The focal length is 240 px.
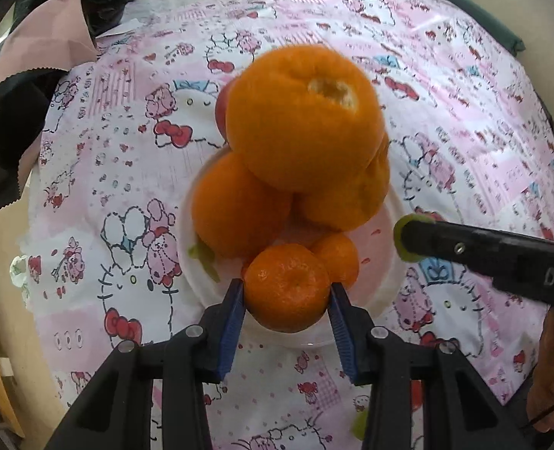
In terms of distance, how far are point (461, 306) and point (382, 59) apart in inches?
15.58

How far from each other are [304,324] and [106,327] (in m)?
0.178

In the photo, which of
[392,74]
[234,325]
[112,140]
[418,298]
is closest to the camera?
[234,325]

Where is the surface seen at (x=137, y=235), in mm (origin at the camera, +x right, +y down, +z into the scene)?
(-127, 9, 188)

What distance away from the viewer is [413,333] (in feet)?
0.569

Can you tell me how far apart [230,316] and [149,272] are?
127 mm

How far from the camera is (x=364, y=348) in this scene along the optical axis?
0.067 meters

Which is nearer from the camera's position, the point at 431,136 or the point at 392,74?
the point at 431,136

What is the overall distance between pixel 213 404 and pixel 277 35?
0.513m

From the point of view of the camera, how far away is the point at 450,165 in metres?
0.237

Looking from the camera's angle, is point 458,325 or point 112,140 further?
point 112,140

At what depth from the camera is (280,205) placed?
0.152m

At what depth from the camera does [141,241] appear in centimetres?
18.6

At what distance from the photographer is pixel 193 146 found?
22.5 cm

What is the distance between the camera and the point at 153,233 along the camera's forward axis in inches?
7.49

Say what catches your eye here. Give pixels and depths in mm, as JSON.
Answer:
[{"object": "small orange", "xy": [286, 288], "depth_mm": 100}]

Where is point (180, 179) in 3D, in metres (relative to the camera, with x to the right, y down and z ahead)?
(-0.094, -0.044, 0.212)

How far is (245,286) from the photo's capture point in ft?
0.358
